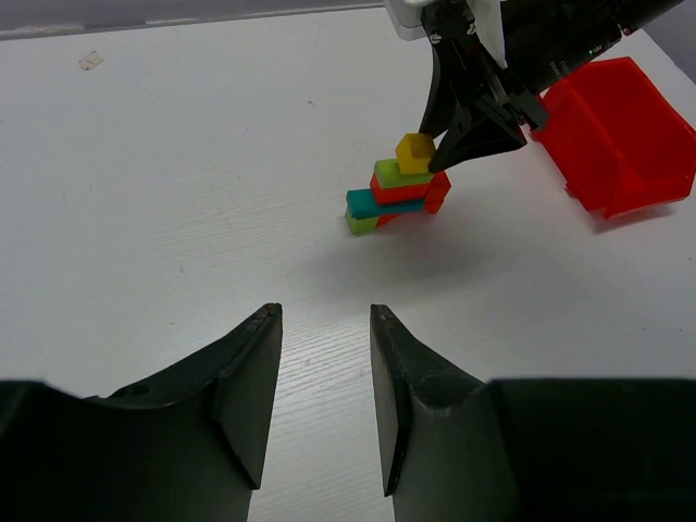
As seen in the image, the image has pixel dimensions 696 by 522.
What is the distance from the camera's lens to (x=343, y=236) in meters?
0.438

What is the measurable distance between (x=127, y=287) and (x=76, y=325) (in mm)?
51

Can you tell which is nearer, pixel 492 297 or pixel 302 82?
pixel 492 297

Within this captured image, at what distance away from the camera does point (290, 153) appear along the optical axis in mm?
477

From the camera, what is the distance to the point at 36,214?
15.96 inches

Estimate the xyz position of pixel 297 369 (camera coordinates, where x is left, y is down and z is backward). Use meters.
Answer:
(0.037, 0.090, -0.372)

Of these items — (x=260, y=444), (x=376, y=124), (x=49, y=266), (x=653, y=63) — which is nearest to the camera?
(x=260, y=444)

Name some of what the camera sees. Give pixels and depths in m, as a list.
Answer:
- teal bar (372, 204): 0.415 m

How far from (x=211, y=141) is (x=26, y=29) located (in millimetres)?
314

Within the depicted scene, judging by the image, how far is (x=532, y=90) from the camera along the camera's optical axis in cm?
27.8

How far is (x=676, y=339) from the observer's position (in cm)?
43.3

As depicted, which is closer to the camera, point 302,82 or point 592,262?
point 592,262

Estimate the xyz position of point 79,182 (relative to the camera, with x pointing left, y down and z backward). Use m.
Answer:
(0.263, -0.084, -0.428)

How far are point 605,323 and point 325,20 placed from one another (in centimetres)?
52.1

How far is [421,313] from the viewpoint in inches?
16.15

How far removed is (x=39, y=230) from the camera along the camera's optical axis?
399 millimetres

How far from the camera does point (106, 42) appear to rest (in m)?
0.519

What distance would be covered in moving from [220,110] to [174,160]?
87mm
